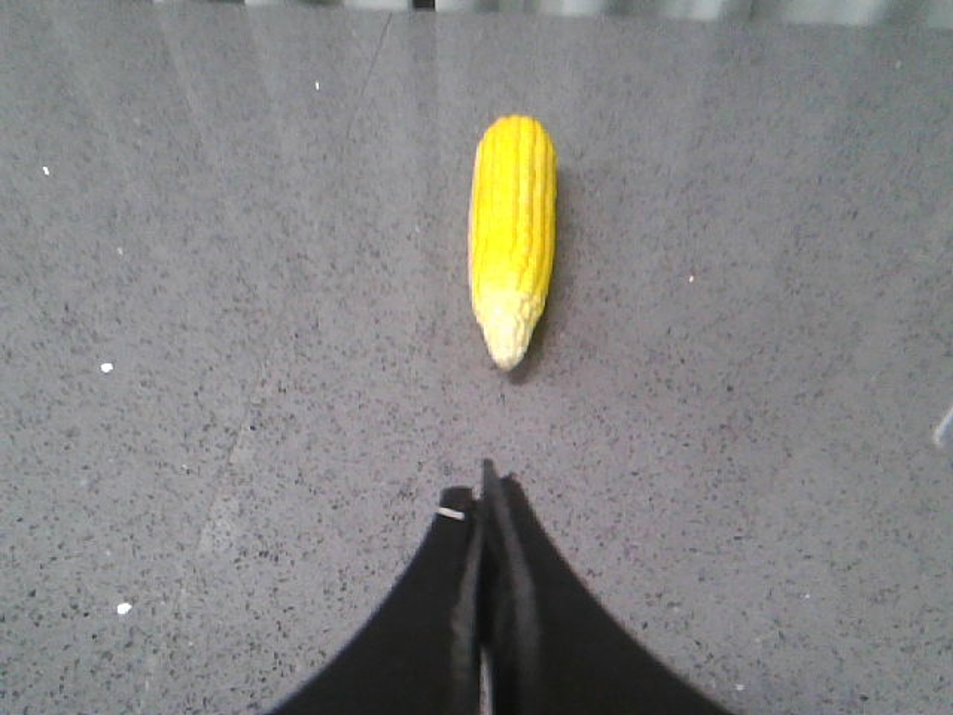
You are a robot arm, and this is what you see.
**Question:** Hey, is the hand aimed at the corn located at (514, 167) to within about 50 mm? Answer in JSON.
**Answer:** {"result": true}

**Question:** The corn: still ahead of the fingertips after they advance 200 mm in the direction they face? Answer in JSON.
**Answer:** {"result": true}

